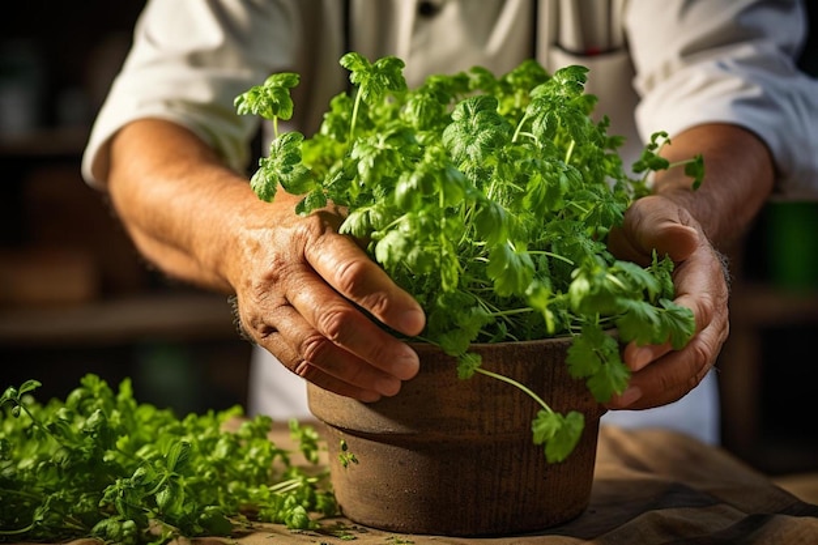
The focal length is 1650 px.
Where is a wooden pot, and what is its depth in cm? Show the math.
Location: (463, 446)
Edge pixels: (329, 464), (596, 428)
Apparent span = √((596 - 329)² + (464 - 428)²) = 269 px
True span ≈ 15.5 cm
Depth = focal length · true span / apparent span = 1650 · 15.5 / 269 = 95.1 cm
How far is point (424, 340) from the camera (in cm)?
91.7
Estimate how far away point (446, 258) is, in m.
0.89
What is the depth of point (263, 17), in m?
1.40
